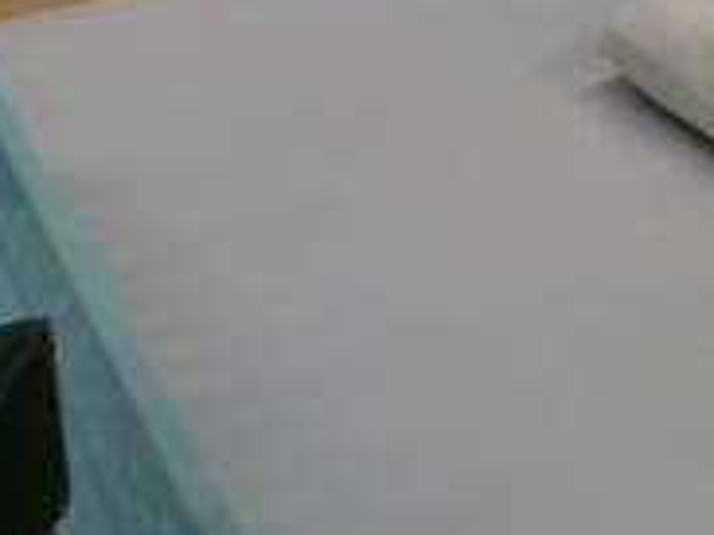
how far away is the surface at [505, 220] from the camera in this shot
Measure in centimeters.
around 29.6 centimeters
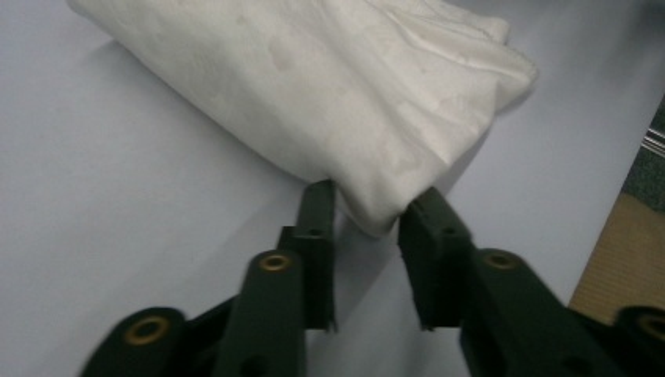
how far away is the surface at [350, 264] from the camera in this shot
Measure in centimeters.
around 11.7 centimeters
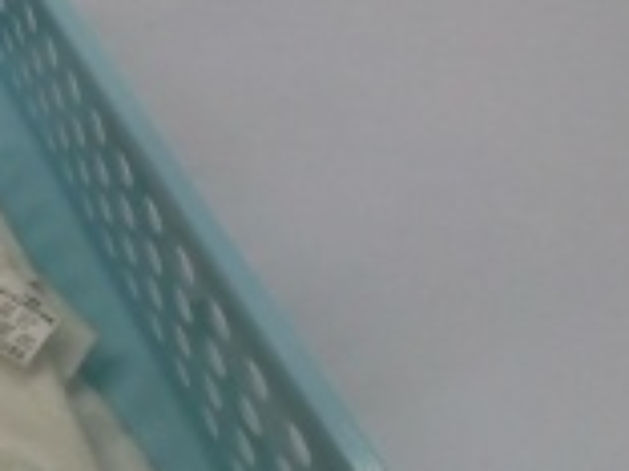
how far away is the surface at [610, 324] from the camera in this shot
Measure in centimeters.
around 26.6 centimeters
